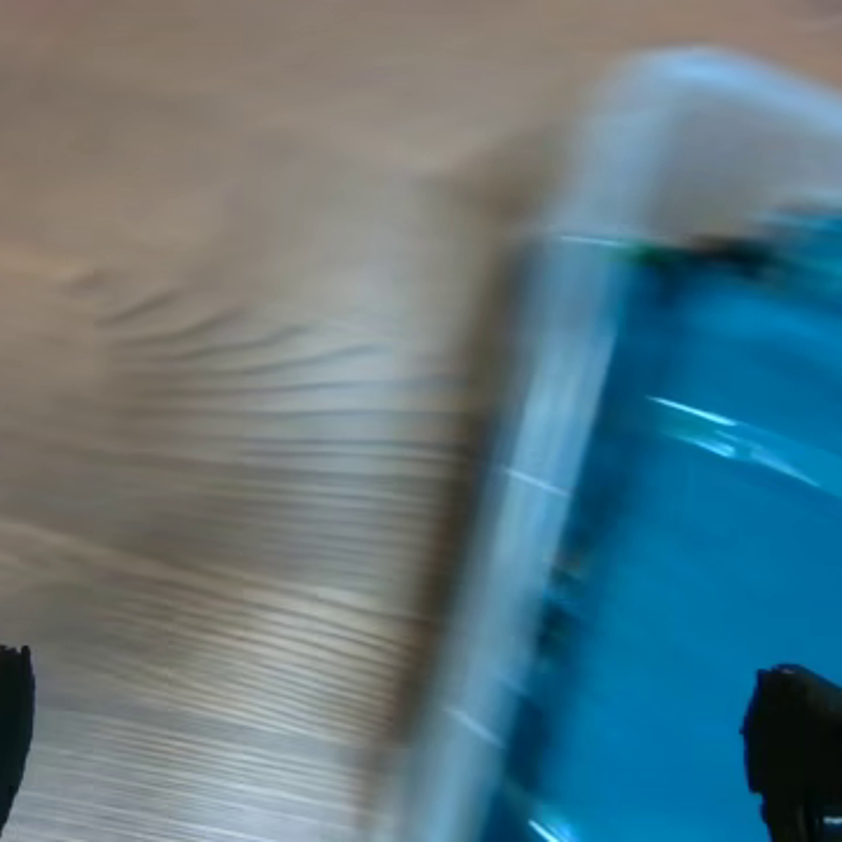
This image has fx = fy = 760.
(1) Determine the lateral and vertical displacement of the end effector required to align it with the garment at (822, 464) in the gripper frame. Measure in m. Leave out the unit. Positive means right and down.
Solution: 0.149, 0.057
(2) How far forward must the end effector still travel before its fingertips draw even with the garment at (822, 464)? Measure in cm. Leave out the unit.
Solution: 16.1
